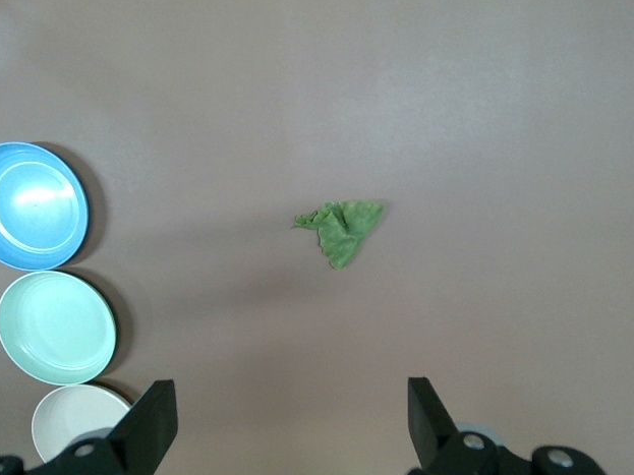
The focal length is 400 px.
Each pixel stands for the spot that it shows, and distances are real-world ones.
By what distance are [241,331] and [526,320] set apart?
0.444m

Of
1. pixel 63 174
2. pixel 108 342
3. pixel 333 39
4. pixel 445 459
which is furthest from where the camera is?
pixel 108 342

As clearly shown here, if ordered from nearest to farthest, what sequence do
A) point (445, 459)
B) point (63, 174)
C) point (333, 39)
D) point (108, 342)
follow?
point (445, 459) < point (333, 39) < point (63, 174) < point (108, 342)

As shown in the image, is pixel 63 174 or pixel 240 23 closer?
pixel 240 23

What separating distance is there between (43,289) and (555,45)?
0.848m

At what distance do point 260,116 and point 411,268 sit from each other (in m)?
0.317

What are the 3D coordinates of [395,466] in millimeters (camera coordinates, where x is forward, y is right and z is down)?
(656, 132, 386)

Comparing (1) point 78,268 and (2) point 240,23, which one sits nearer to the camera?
(2) point 240,23

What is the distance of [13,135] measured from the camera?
0.605m

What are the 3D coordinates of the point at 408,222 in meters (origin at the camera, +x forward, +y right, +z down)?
(0.582, 0.136, -0.023)

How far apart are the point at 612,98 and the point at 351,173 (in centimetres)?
36.7

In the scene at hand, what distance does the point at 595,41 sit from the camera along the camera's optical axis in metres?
0.520

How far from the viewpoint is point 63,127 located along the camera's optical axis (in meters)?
0.596

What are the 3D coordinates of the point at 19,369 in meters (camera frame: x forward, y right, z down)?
(0.678, -0.516, 0.230)

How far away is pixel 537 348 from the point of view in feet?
1.973

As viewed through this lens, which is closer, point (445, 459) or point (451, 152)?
point (445, 459)

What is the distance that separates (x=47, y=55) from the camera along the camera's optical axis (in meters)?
0.579

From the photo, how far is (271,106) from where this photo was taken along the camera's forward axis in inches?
22.35

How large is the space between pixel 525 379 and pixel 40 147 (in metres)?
0.823

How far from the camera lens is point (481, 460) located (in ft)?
0.315

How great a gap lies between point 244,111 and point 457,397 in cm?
55.3

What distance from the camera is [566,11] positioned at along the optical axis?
0.516 meters

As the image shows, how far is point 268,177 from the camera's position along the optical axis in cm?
58.6
